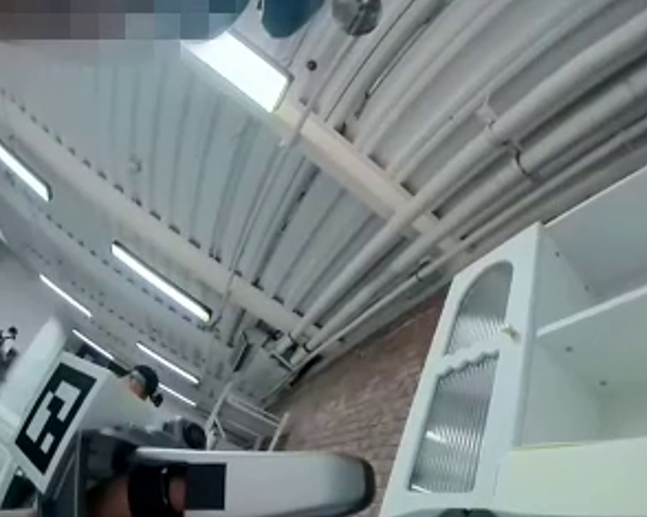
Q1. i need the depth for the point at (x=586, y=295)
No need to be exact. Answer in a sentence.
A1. The distance between the lens and the point at (x=586, y=295) is 2 feet.

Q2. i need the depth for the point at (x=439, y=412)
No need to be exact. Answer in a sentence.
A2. The distance between the lens and the point at (x=439, y=412) is 2 feet.

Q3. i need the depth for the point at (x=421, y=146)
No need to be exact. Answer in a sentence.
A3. The distance between the lens and the point at (x=421, y=146) is 6 feet.

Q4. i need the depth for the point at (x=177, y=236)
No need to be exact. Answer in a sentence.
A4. The distance between the lens and the point at (x=177, y=236) is 12 feet.

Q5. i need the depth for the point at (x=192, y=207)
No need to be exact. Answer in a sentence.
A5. The distance between the lens and the point at (x=192, y=207) is 11 feet.

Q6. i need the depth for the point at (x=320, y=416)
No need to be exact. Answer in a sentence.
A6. The distance between the lens and the point at (x=320, y=416) is 8 feet.

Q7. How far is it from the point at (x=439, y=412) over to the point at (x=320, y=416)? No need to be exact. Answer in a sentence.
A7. Taking depth into account, the point at (x=439, y=412) and the point at (x=320, y=416) are 7 feet apart.

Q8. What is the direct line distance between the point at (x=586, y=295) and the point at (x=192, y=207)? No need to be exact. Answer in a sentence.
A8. The 3D distance between the point at (x=586, y=295) and the point at (x=192, y=207) comes to 11 feet.

